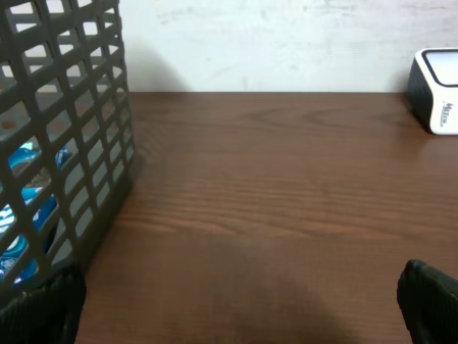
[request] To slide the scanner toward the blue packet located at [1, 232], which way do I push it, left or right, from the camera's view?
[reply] left
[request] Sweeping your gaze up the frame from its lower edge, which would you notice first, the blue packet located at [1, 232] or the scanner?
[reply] the blue packet
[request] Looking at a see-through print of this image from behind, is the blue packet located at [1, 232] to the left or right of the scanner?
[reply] right
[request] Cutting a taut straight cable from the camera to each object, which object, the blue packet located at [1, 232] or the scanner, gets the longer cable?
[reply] the scanner
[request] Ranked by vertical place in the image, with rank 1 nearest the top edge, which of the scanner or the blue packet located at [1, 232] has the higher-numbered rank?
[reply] the blue packet
